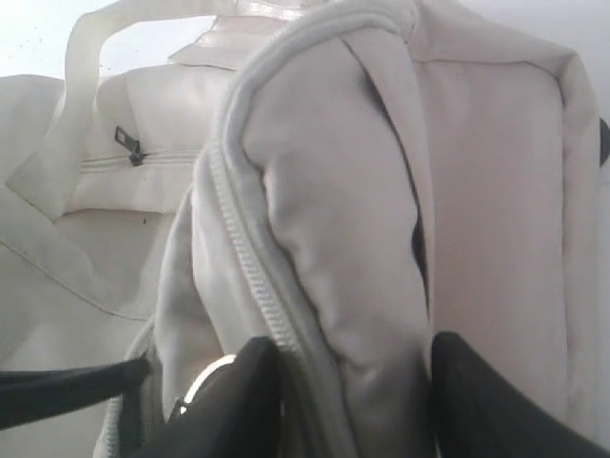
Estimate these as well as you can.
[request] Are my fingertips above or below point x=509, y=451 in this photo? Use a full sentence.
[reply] The fingertips appear above point x=509, y=451 in the photo.
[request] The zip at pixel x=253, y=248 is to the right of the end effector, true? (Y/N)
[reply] N
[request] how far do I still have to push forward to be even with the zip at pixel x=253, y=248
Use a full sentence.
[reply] The approach depth from the fingertips to the zip at pixel x=253, y=248 is about 0.011 meters.
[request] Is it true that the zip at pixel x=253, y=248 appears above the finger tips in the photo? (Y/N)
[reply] Y.
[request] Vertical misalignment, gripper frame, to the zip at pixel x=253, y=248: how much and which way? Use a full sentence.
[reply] The gripper's vertical error to the zip at pixel x=253, y=248, expressed in its own frame, is 0.029 meters up.
